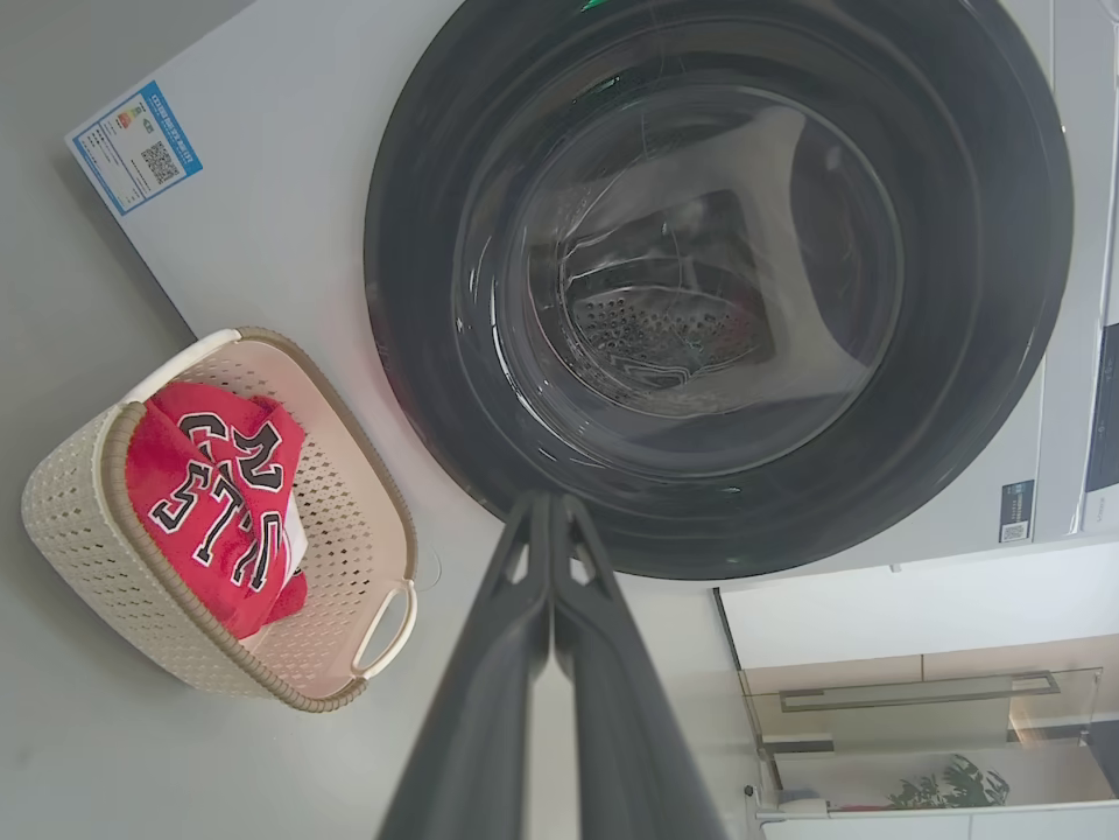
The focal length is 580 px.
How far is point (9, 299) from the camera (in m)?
0.387
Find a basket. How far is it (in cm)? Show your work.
Pixel: (291, 663)
Edges: (124, 635), (371, 445)
Size in the image = √((371 - 124)² + (635 - 445)²) = 312 px
Real size ≈ 22.3 cm
Depth = focal length · real size / size in the image = 580 · 22.3 / 312 = 41.5 cm
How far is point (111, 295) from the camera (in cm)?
46.1
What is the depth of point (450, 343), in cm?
42.4
